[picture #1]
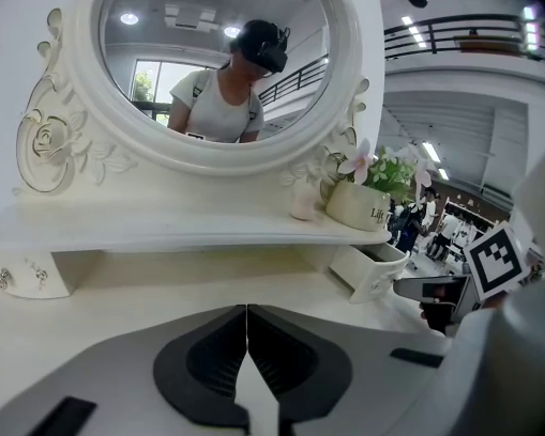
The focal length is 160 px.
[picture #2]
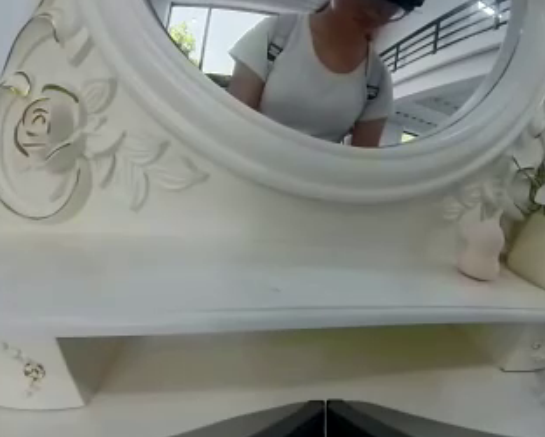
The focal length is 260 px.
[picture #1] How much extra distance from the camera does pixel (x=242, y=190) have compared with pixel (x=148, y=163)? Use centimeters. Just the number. 8.5
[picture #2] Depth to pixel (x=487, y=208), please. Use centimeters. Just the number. 24.9
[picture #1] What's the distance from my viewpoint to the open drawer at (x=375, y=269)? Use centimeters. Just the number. 21.5
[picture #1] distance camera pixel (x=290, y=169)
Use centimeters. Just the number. 29.4
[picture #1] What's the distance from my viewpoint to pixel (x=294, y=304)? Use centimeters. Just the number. 21.0
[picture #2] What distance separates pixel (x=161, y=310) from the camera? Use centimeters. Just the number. 13.0
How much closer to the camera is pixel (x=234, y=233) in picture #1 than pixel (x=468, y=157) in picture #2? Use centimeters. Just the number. 5.6
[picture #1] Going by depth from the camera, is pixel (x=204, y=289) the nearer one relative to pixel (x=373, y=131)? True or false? True
